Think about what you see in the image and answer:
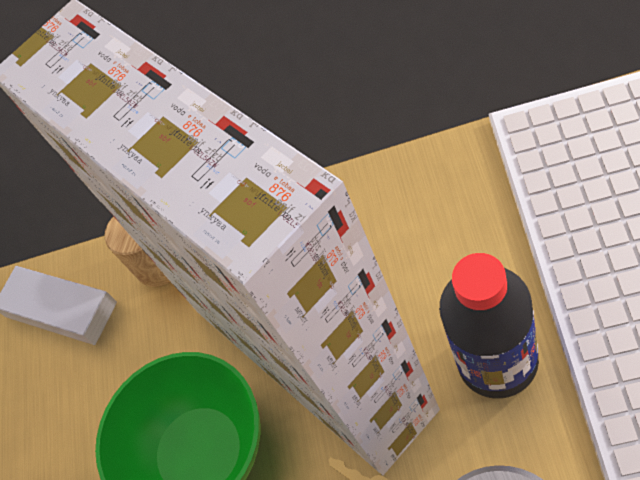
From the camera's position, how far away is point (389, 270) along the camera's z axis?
2.204ft

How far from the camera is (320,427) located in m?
0.626

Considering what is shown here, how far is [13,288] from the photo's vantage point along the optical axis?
726mm

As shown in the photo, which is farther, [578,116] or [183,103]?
[578,116]

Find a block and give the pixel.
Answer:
[56, 304]

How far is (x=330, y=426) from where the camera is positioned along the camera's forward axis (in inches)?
23.58

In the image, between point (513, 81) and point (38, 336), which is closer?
point (38, 336)

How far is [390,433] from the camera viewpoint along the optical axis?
1.854ft

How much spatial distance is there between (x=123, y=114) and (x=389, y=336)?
0.595ft

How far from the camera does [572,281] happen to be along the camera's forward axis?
614 mm

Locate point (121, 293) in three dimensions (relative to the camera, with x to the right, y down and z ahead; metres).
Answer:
(-0.159, 0.043, 0.722)

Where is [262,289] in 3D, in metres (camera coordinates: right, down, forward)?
(-0.023, 0.020, 0.367)

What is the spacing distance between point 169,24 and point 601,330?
168.6 centimetres

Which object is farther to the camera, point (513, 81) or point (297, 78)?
point (297, 78)

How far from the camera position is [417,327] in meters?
0.644

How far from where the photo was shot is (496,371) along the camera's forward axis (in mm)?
561

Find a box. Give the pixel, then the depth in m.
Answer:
(230,225), 0.370 m

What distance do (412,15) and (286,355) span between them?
158.1 centimetres

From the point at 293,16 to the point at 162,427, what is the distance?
4.914ft
